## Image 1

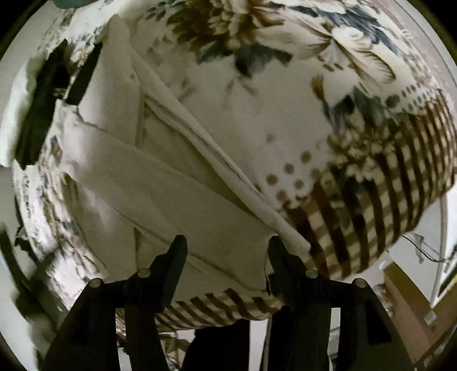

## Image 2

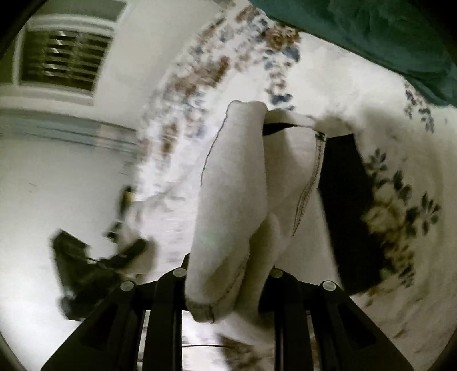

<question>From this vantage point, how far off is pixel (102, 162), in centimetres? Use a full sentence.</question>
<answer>Pixel (102, 162) lies at roughly 177.6 cm from the camera.</answer>
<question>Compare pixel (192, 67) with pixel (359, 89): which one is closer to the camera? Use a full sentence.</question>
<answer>Depth-wise, of pixel (192, 67) and pixel (359, 89), the nearer is pixel (359, 89).</answer>
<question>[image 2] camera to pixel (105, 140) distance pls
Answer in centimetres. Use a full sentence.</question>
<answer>Pixel (105, 140) has a depth from the camera of 163.7 cm.</answer>
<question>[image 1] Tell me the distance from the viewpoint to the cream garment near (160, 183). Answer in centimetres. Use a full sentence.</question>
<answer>The z-distance from the camera to the cream garment near (160, 183) is 19.1 cm.</answer>
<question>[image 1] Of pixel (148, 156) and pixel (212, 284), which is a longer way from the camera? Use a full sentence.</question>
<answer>Comparing how far pixel (148, 156) and pixel (212, 284) are from the camera, the farther is pixel (212, 284).</answer>
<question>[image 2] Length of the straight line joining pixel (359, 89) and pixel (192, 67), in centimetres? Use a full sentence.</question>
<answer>A string stretched from pixel (359, 89) to pixel (192, 67) would measure 76.4 cm.</answer>
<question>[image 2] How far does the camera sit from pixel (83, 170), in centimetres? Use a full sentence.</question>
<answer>Pixel (83, 170) has a depth from the camera of 156.8 cm.</answer>
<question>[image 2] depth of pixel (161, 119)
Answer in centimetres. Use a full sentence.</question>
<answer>Pixel (161, 119) sits 86.8 cm from the camera.</answer>
